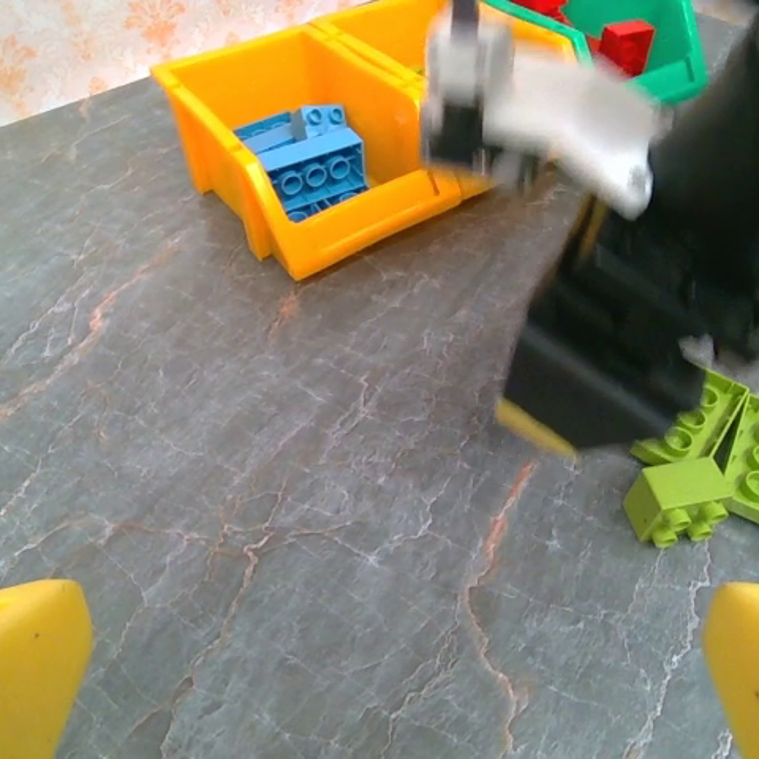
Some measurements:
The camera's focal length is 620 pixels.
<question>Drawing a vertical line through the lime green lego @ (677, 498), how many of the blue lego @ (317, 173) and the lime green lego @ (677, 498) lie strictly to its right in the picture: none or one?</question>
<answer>none</answer>
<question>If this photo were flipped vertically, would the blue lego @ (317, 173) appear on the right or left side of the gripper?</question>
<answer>left</answer>
